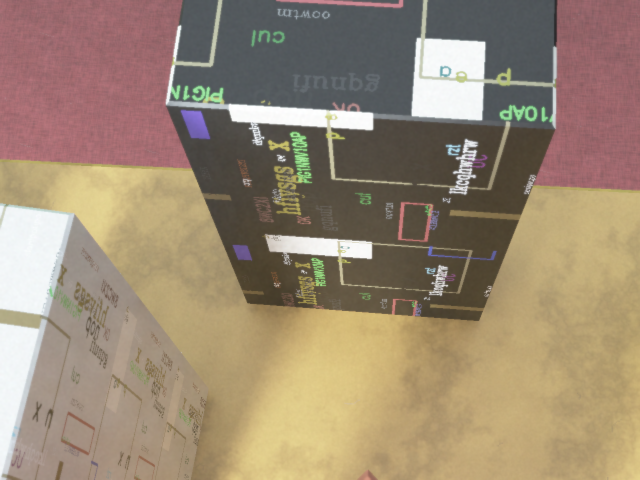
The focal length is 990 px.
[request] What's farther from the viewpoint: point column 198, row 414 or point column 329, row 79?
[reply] point column 198, row 414
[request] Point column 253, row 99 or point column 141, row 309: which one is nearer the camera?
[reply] point column 253, row 99
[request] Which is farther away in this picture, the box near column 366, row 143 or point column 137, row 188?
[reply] point column 137, row 188
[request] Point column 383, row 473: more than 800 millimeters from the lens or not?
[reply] Nope
